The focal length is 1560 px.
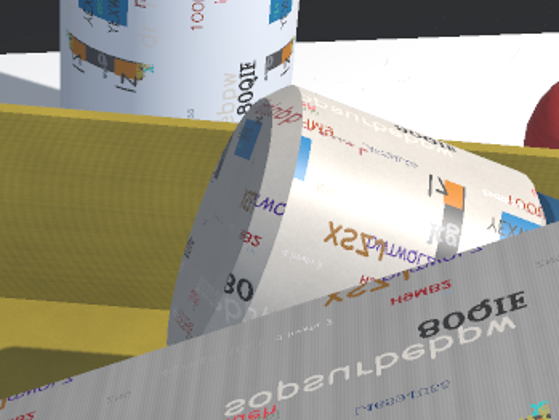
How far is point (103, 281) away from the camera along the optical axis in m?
0.536

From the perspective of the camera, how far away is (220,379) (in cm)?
25.4

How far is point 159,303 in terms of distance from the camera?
0.540 metres

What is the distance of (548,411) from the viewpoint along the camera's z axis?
213 millimetres

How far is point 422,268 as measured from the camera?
0.856ft
